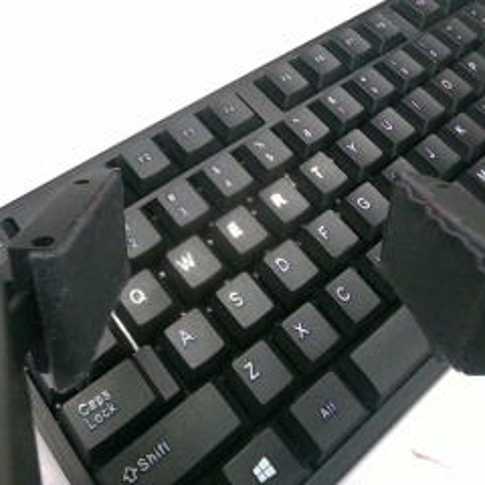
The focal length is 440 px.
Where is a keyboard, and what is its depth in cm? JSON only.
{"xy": [263, 368], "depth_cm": 12.4}
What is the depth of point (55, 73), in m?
0.19
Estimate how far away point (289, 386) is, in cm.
12.4
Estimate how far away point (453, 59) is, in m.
0.19
